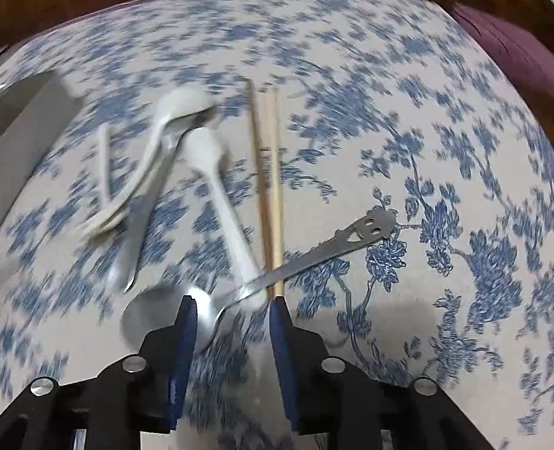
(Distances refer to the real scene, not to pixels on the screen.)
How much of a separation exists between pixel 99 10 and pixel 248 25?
1215 mm

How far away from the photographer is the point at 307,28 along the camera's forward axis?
34.8 centimetres

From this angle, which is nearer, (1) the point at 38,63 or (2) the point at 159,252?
(2) the point at 159,252

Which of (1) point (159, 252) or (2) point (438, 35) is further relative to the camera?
(2) point (438, 35)

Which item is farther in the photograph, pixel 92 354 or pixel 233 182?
pixel 233 182

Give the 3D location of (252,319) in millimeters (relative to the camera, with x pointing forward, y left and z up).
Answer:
(155, 12, -49)

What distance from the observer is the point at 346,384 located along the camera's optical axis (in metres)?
0.071

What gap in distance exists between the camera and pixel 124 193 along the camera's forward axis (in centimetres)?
20.1

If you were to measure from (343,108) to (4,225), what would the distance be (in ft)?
1.048

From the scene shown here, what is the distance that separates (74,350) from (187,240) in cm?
9.9

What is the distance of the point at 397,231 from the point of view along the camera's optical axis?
180 millimetres

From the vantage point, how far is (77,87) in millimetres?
313

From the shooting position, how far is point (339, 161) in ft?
0.696

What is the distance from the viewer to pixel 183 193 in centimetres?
20.2

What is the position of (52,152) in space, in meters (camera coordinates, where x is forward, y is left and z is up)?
(0.243, 0.221, 0.075)

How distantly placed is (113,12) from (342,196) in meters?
0.722

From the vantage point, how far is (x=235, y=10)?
0.408 m

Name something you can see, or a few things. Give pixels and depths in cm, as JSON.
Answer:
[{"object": "metal spoon", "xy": [285, 269], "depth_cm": 17.0}, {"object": "white fork", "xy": [107, 213], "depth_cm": 18.9}]
